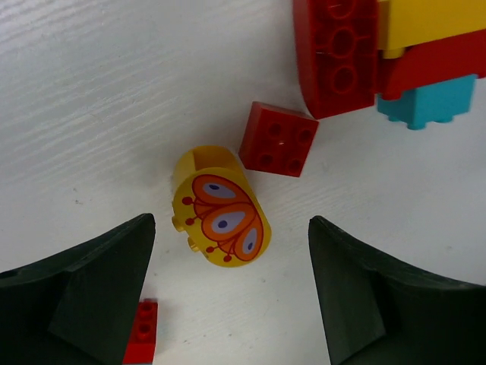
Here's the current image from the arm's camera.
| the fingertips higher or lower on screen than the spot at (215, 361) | higher |
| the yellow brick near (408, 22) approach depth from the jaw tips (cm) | 5.1 |
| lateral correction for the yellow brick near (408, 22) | right |
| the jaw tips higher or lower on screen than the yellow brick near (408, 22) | lower |
